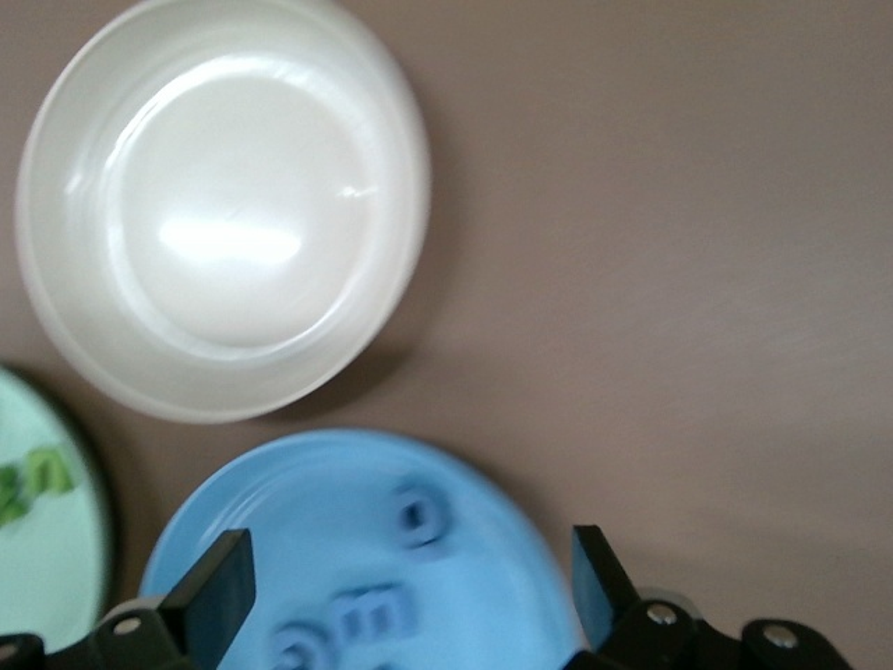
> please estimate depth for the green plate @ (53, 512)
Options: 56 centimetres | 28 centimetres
28 centimetres
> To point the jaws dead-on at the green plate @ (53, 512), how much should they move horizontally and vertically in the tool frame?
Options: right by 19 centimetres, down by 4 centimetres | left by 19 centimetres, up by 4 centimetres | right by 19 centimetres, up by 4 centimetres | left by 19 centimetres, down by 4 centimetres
left by 19 centimetres, down by 4 centimetres
